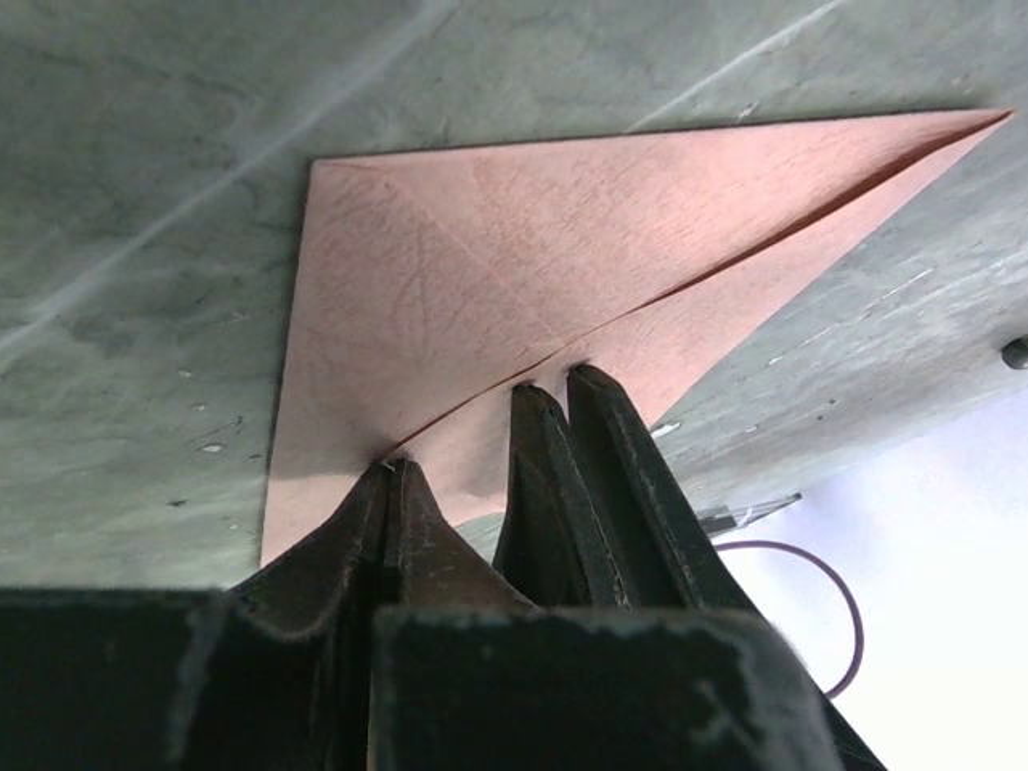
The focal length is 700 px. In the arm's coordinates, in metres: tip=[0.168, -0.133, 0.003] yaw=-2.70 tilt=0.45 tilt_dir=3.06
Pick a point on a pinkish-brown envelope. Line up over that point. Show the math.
Pinkish-brown envelope: at (505, 264)
Spot straight below the gripper: (388, 461)
Gap right in the picture ≈ 0.019 m
Gap up in the picture ≈ 0.065 m
Picture right, in the arm's axes = (cos(yaw), sin(yaw)) = (cos(-2.70), sin(-2.70)) = (-0.904, -0.427)
Picture up, in the arm's axes = (-sin(yaw), cos(yaw)) = (0.427, -0.904)
Move = gap right × picture right + gap up × picture up = 0.019 × (-0.904, -0.427) + 0.065 × (0.427, -0.904) = (0.011, -0.067) m
Target = tip + move = (0.168, -0.133) + (0.011, -0.067) = (0.179, -0.200) m
Distance to move = √(0.011² + (-0.067)²) = 0.068 m
Lined up before the move (within 0.02 m)? 0.068 ≥ 0.02, so no
